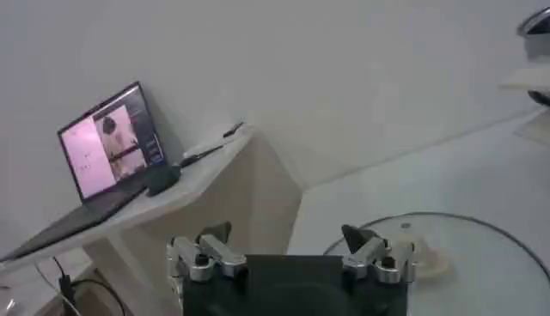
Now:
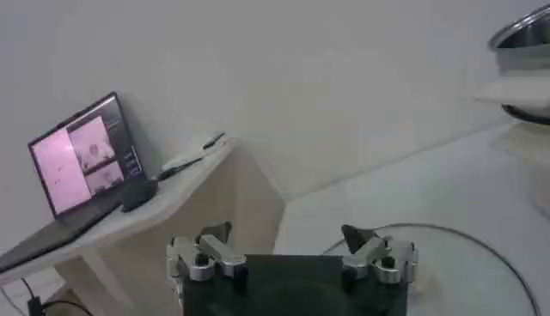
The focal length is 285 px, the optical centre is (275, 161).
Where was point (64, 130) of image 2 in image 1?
[91, 118]
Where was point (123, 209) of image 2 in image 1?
[148, 194]
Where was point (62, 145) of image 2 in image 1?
[88, 133]
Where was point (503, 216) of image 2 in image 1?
[525, 206]
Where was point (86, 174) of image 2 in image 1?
[111, 161]
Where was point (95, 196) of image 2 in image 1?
[120, 182]
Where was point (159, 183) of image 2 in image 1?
[181, 169]
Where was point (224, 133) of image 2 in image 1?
[243, 122]
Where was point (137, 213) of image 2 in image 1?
[159, 198]
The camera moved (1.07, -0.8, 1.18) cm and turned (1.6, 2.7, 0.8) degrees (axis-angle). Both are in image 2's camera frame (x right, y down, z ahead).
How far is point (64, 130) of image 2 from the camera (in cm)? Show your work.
Match in image 1: (91, 118)
Lens distortion: small
Corrected for the turn = (91, 118) rotated by (-1.6, -2.7, -0.8) degrees = (72, 128)
Parallax in x = 72 - 64 = 8 px, too small to triangulate
Depth by eye ≈ 76.7 cm
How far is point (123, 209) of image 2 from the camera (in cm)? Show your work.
Match in image 1: (148, 194)
Lens distortion: small
Corrected for the turn = (148, 194) rotated by (-1.6, -2.7, -0.8) degrees = (132, 205)
Parallax in x = 132 - 123 = 9 px, too small to triangulate
Depth by eye ≈ 50.9 cm
